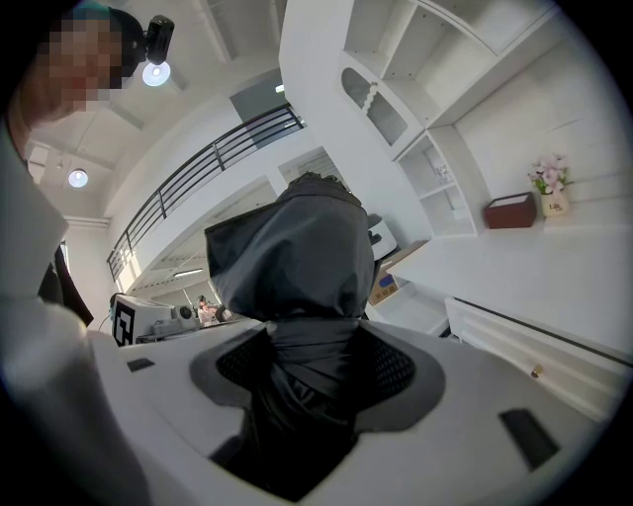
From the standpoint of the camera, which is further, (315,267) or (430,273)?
(430,273)

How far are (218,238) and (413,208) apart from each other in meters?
1.366

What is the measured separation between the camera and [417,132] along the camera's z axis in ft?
1.544

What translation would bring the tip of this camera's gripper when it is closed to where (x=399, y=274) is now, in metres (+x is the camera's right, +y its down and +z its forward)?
(0.380, 0.060, 0.517)

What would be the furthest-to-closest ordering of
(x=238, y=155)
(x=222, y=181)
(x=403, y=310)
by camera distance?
(x=238, y=155)
(x=222, y=181)
(x=403, y=310)

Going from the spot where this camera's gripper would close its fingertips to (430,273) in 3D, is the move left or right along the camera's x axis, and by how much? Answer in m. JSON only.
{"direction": "right", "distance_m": 0.430}

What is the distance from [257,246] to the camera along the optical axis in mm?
89

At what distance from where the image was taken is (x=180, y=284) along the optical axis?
3931mm

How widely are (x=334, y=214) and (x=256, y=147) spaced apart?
2.969m

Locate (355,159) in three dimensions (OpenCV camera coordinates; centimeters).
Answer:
(43.2, -99.9, 149.1)

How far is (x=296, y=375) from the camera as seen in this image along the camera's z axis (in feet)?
0.243

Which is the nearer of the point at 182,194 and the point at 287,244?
the point at 287,244

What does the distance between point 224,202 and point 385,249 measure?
7.620 feet

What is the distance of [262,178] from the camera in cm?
209.4

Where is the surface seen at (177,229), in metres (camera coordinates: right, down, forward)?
(-2.298, -0.324, 1.933)

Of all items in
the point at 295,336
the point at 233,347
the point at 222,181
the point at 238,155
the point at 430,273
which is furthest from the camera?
the point at 238,155

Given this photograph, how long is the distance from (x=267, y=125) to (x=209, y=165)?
4.240 ft

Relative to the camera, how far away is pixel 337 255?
3.66 inches

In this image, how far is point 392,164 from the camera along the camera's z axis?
1045mm

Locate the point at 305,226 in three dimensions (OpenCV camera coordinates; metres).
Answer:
(-0.007, -0.013, 0.088)

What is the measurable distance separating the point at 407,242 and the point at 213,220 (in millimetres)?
3330

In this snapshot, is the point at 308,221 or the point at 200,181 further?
the point at 200,181

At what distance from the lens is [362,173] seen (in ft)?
5.046

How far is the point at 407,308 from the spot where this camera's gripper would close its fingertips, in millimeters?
743

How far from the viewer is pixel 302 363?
0.078 metres

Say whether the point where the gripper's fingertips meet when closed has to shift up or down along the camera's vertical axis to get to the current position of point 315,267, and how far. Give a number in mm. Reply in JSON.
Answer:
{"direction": "up", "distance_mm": 42}

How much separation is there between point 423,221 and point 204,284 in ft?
18.719
